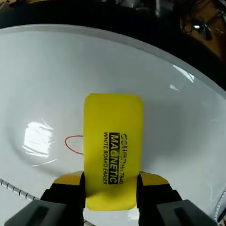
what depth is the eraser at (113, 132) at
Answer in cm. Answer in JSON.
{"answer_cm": 8.8}
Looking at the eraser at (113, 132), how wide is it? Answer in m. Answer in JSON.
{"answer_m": 0.043}
